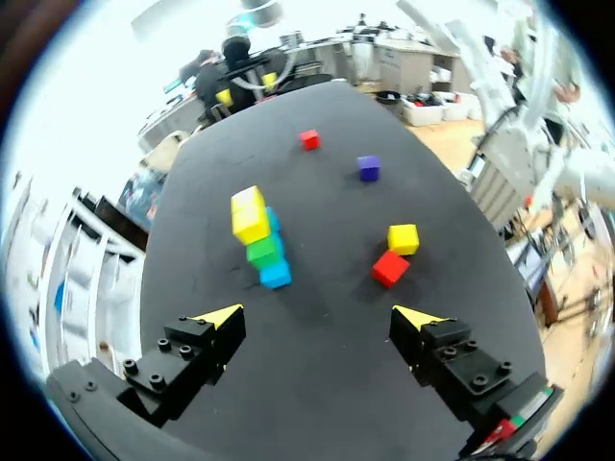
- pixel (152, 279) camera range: 32 centimeters
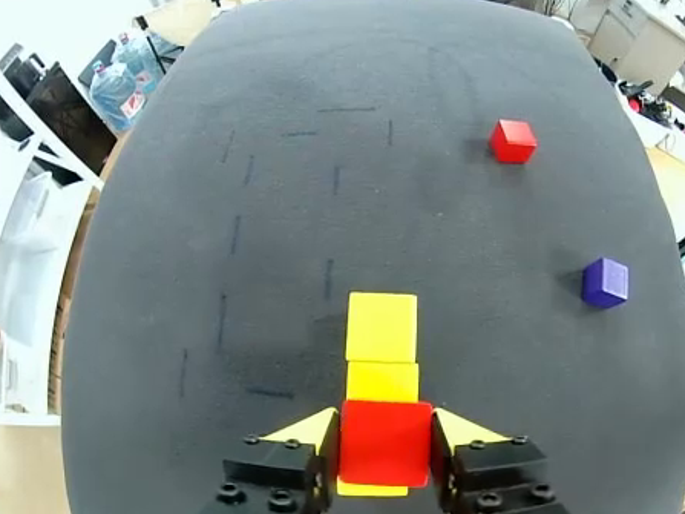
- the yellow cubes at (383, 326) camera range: 14 centimeters
